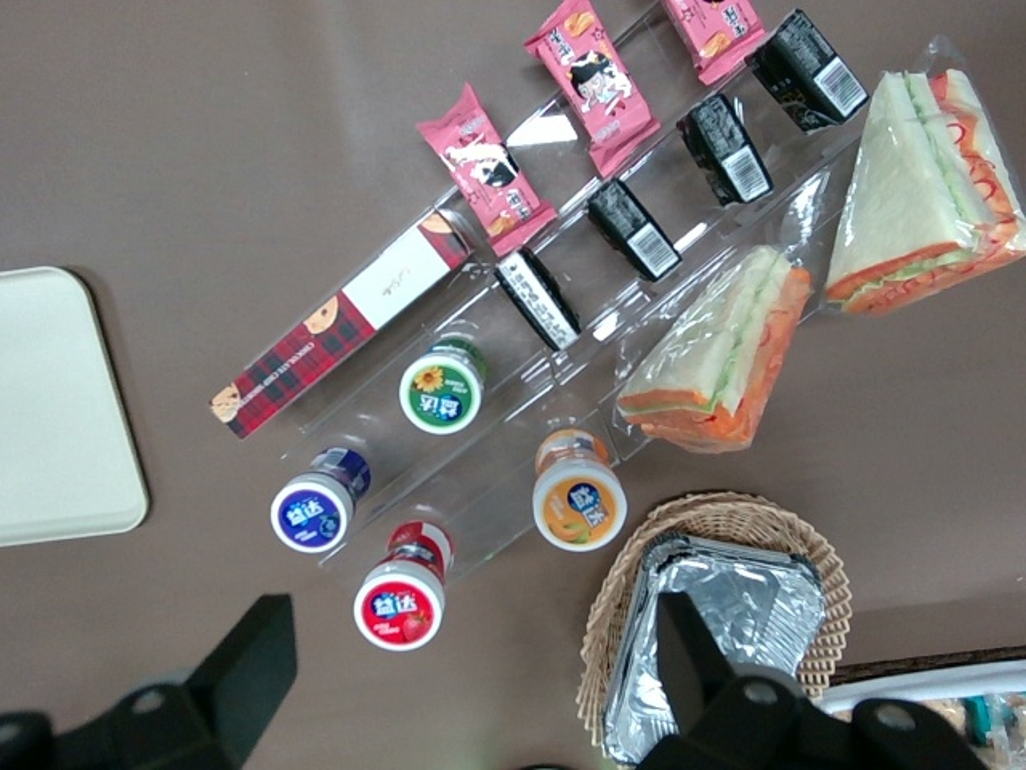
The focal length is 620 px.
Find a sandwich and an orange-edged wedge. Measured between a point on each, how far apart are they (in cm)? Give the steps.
Sandwich: at (930, 178), depth ≈ 32.3 cm
Orange-edged wedge: at (714, 358), depth ≈ 33.5 cm
Difference in the image plane ≈ 14.6 cm
Depth difference = 33.5 - 32.3 = 1.2 cm
Total distance = sqrt(difference in the image plane^2 + depth difference^2) = sqrt(14.6^2 + 1.2^2) = 14.6 cm
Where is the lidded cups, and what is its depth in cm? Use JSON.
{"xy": [403, 607], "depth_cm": 38.1}
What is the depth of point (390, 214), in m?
0.55
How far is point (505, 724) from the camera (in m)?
0.67
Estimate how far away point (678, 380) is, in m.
0.34
